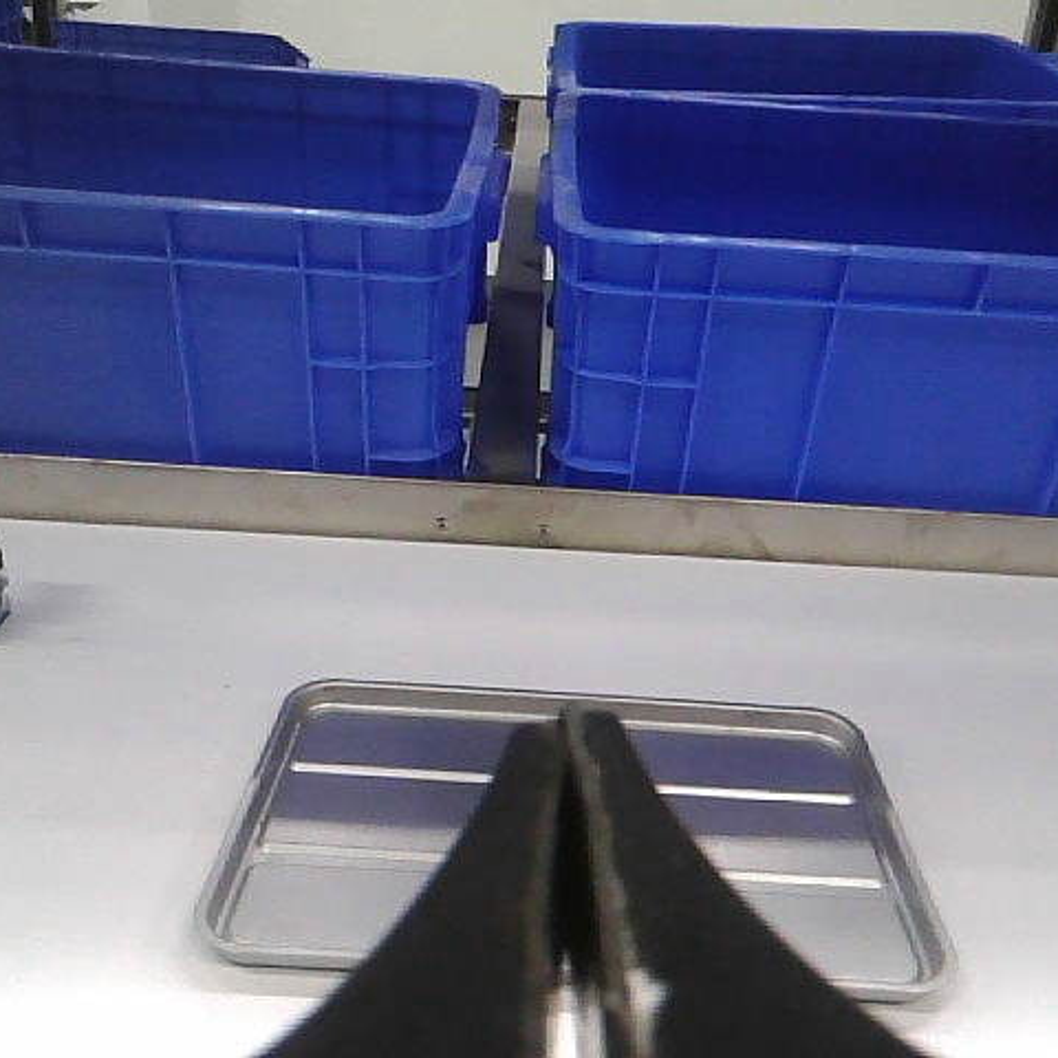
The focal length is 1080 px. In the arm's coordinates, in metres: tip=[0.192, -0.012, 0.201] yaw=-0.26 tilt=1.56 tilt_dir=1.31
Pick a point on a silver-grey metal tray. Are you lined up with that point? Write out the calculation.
Silver-grey metal tray: at (774, 834)
Where the gripper would land if lowered straight down: below the image
Error right in the image ≈ 0.091 m
Error up in the image ≈ 0.231 m
Image right, in the arm's axes = (cos(yaw), sin(yaw)) = (cos(-0.26), sin(-0.26)) = (0.966, -0.257)
Image up, in the arm's axes = (-sin(yaw), cos(yaw)) = (0.257, 0.966)
Move = error right × image right + error up × image up = 0.091 × (0.966, -0.257) + 0.231 × (0.257, 0.966) = (0.147, 0.200) m
Target = tip + move = (0.192, -0.012) + (0.147, 0.200) = (0.339, 0.188) m
Length of the move = √(0.147² + 0.200²) = 0.248 m
Lined up (within 0.02 m)? 0.248 ≥ 0.02, so no
